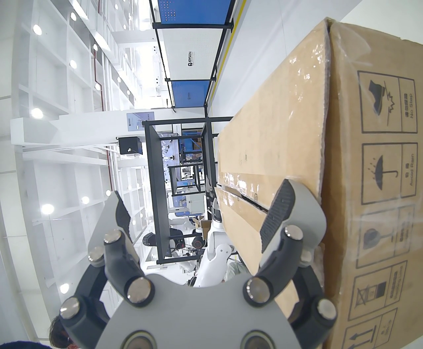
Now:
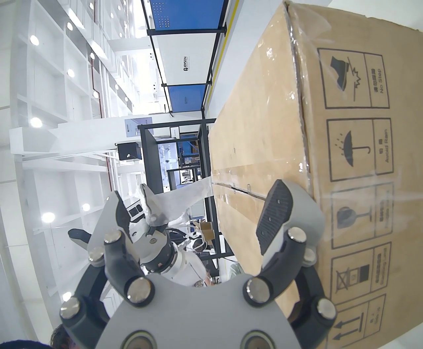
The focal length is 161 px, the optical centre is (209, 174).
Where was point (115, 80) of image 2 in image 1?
[118, 73]
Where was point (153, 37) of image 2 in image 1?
[158, 30]
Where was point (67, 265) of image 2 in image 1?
[65, 257]
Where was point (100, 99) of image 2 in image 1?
[102, 91]
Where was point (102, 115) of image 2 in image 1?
[103, 108]
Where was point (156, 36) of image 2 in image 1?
[162, 30]
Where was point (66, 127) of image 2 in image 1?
[67, 119]
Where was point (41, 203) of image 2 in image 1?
[40, 194]
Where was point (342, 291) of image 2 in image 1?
[360, 306]
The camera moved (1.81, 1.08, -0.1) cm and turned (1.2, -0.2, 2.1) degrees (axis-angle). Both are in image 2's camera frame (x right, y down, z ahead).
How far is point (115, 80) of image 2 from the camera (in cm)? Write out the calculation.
Match in image 1: (118, 73)
Lens distortion: too large to triangulate
Depth by eye ≈ 475.6 cm
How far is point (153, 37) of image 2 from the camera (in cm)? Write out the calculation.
Match in image 1: (158, 30)
Lens distortion: too large to triangulate
Depth by eye ≈ 187.2 cm
